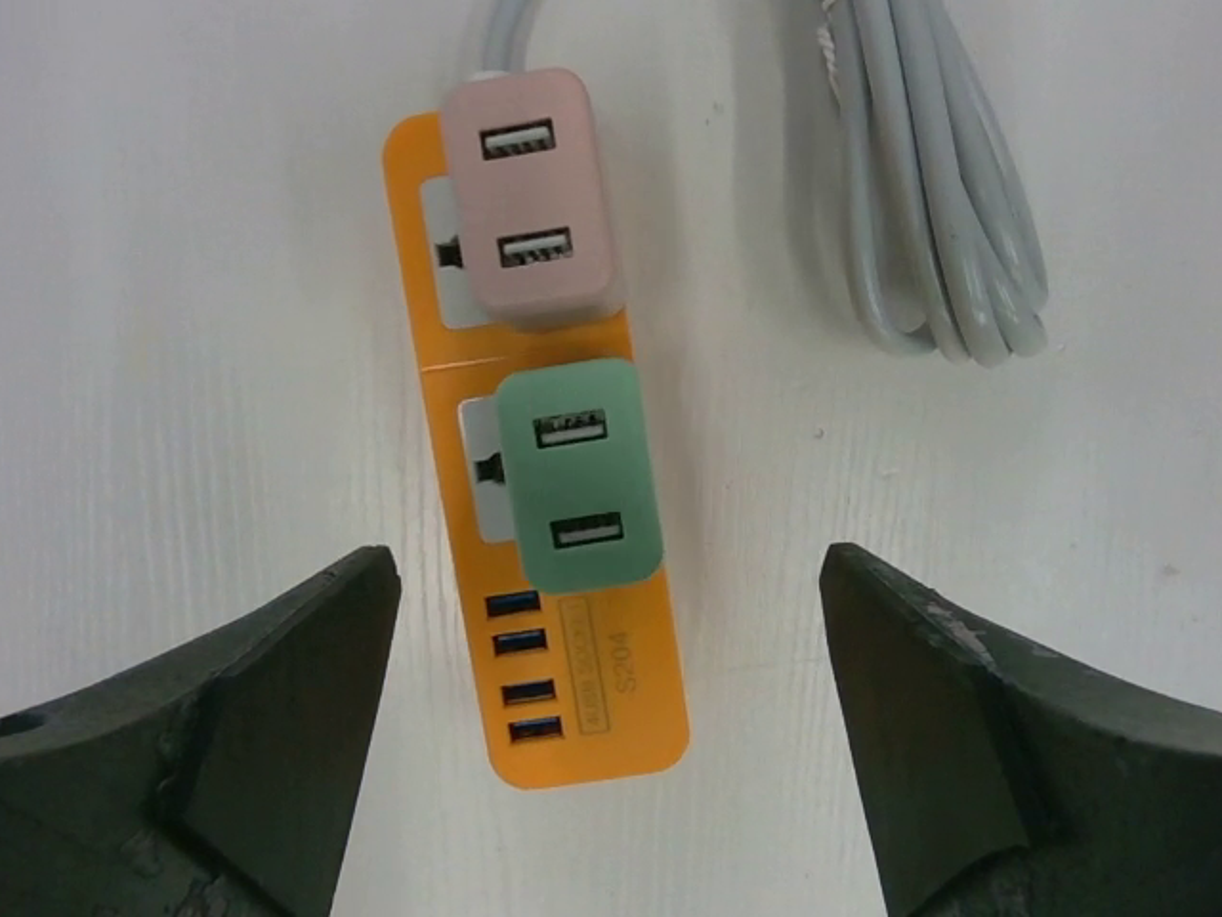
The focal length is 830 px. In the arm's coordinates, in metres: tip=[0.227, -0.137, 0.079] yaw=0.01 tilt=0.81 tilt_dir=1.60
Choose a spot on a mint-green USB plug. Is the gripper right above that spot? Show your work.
Mint-green USB plug: pixel (573, 444)
Where the gripper would land: (607, 564)
Error right in the picture ~ -0.006 m
Error up in the picture ~ 0.022 m
Picture right, in the arm's axes = (cos(yaw), sin(yaw)) = (cos(0.01), sin(0.01)) = (1.000, 0.010)
Picture up, in the arm's axes = (-sin(yaw), cos(yaw)) = (-0.010, 1.000)
Move = error right * picture right + error up * picture up = -0.006 * (1.000, 0.010) + 0.022 * (-0.010, 1.000) = (-0.006, 0.022) m
New position = tip + move = (0.227, -0.137) + (-0.006, 0.022) = (0.221, -0.115) m
Length of the move = sqrt((-0.006)**2 + 0.022**2) = 0.023 m
Lined up (within 0.02 m)? 0.023 >= 0.02, so no
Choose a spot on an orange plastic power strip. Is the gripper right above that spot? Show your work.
Orange plastic power strip: pixel (608, 660)
Where the gripper would land: (607, 564)
Error right in the picture ~ -0.001 m
Error up in the picture ~ -0.031 m
Picture right, in the arm's axes = (cos(yaw), sin(yaw)) = (cos(0.01), sin(0.01)) = (1.000, 0.010)
Picture up, in the arm's axes = (-sin(yaw), cos(yaw)) = (-0.010, 1.000)
Move = error right * picture right + error up * picture up = -0.001 * (1.000, 0.010) + (-0.031) * (-0.010, 1.000) = (-0.001, -0.031) m
New position = tip + move = (0.227, -0.137) + (-0.001, -0.031) = (0.226, -0.168) m
Length of the move = sqrt((-0.001)**2 + (-0.031)**2) = 0.031 m
Lined up (within 0.02 m)? 0.031 >= 0.02, so no
